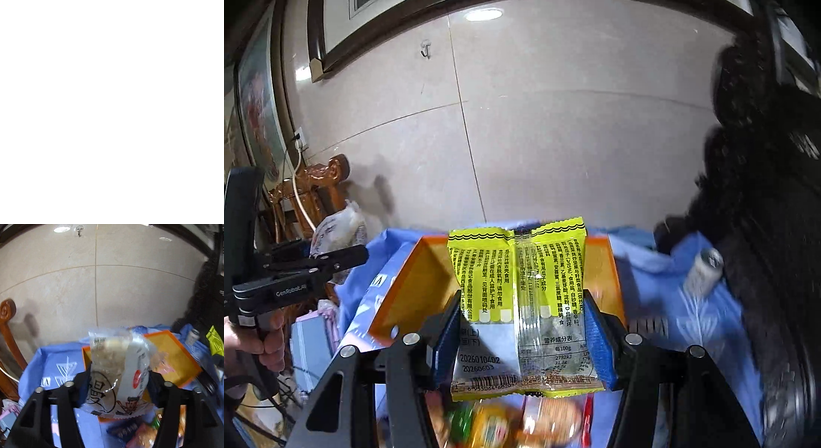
the orange-rimmed shallow cardboard box @ column 176, row 355 distance from lens: 35 centimetres.
the point at column 134, row 360 depth value: 8 centimetres.
farthest of the point at column 97, row 322 and the point at column 103, row 345: The point at column 97, row 322.
proximity winner the point at column 119, row 352 vs the point at column 133, row 324: The point at column 119, row 352.
distance from camera to the point at column 120, row 374: 8 centimetres.
the point at column 40, row 326 range from camera: 38 centimetres.
measured distance the orange-rimmed shallow cardboard box @ column 176, row 355 to the point at column 40, row 326: 57 centimetres.
